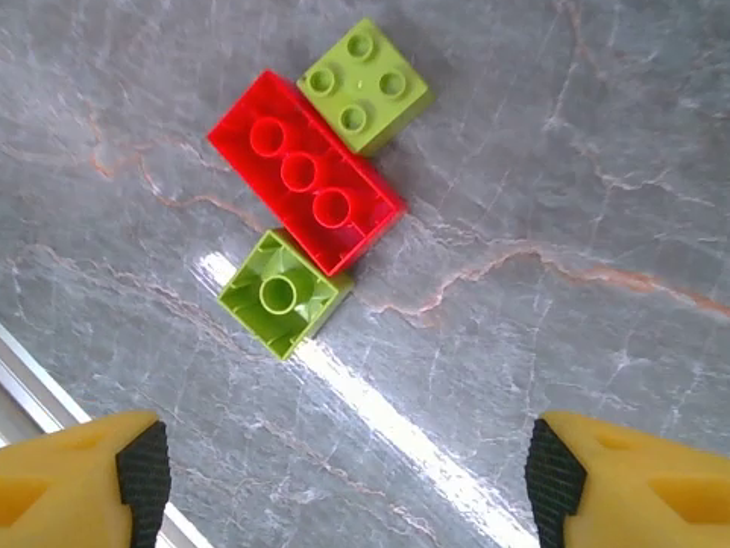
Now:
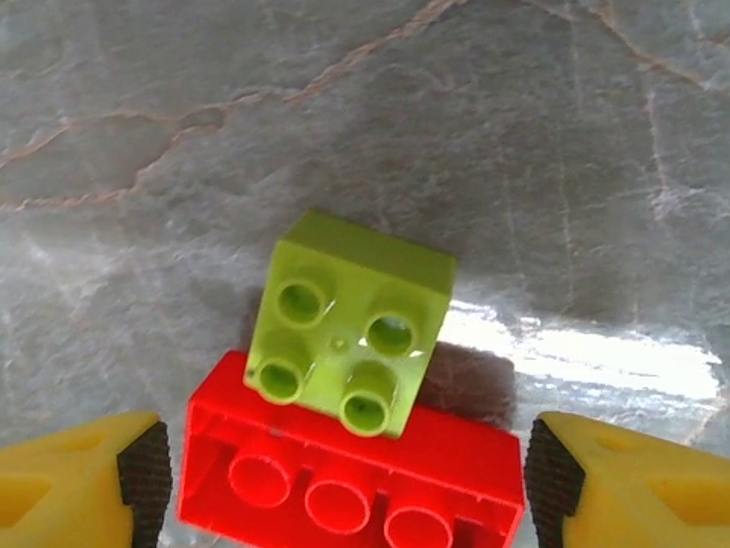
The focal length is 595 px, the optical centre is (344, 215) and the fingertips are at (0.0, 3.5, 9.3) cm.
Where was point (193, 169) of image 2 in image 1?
out of view
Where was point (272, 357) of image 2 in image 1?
[324, 67]
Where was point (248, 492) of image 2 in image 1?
[256, 143]
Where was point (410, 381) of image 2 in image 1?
[381, 121]
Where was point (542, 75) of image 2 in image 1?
[531, 28]
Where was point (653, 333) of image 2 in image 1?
[507, 191]
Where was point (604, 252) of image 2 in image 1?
[509, 133]
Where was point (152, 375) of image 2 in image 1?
[226, 80]
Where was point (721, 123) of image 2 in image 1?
[596, 97]
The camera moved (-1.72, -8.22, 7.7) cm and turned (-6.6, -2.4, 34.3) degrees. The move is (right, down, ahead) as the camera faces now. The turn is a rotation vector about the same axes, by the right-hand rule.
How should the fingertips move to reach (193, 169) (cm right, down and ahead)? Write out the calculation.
Same point in image 1: out of view, so can't triangulate
Estimated depth ~ 12.3 cm
Right of the camera = (x - centre x) * depth / focal length = (193 - 344) * 12.3 / 595 = -3.1 cm
Down from the camera = (y - centre y) * depth / focal length = (169 - 215) * 12.3 / 595 = -1.0 cm
Offset = (right, down, depth) - fingertips = (-3.1, -1.0, 12.3) - (0.0, 3.5, 9.3) = (-3.1, -4.5, 3.0) cm
Is that point where the fingertips would close? no
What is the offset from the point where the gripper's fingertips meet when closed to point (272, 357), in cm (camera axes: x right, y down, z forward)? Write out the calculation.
Same point in image 1: (324, 67)
Lens distortion: small
With the camera's turn undone = (324, 67) rotated by (6.6, 2.4, -34.3) degrees = (245, 28)
Disparity in y = 28 - 357 = -329 px
Pixels from centre = 28 - 215 = -187 px
Depth = (focal length * move down - pixels from centre * move ahead) / disparity = (595 * (-8.22) - (-187) * 7.7) / (-329) = (-4890.9 - (-1439.9)) / (-329) = -3451 / (-329) = 10.5 cm
Right of the camera = (x - centre x) * depth / focal length = (272 - 344) * 10.5 / 595 = -1.3 cm
Down from the camera = (y - centre y) * depth / focal length = (357 - 215) * 10.5 / 595 = 2.5 cm
Offset = (right, down, depth) - fingertips = (-1.3, 2.5, 10.5) - (0.0, 3.5, 9.3) = (-1.3, -1.0, 1.2) cm
Is that point where the fingertips would close? maybe
